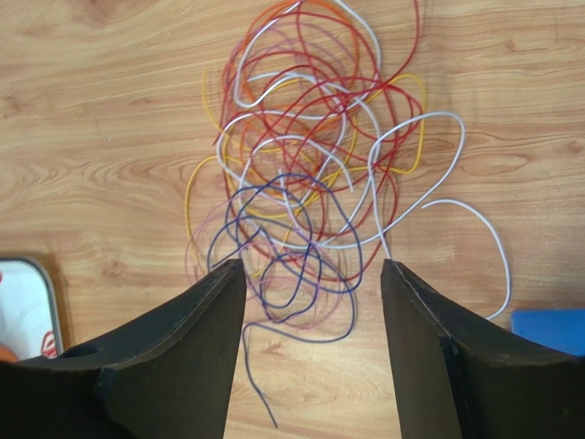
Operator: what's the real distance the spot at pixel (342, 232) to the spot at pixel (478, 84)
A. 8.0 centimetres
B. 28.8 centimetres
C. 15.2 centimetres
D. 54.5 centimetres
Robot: C
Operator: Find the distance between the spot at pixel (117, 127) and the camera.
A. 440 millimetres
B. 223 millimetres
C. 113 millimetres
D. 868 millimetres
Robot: A
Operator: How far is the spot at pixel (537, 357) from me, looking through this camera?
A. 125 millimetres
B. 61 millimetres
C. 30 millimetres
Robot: B
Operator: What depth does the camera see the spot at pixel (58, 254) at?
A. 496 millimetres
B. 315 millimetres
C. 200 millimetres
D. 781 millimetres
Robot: A
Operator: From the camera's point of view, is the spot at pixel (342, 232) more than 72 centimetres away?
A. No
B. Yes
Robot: A
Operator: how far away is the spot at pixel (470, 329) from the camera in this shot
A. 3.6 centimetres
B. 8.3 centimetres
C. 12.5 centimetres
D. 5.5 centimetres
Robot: B
